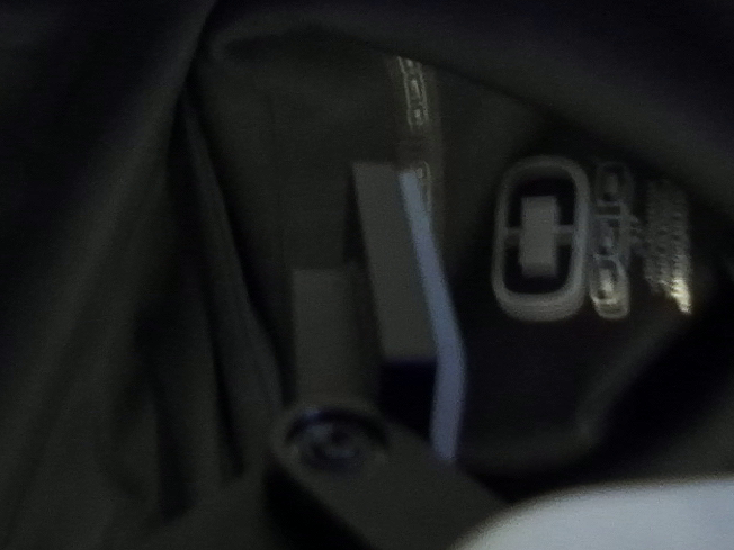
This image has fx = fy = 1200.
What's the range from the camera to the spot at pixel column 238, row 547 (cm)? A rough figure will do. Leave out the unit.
10
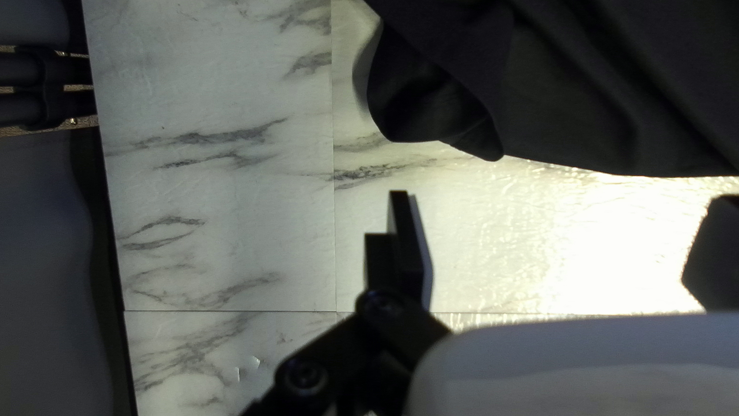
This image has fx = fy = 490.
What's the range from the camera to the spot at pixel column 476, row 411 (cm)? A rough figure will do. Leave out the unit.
7
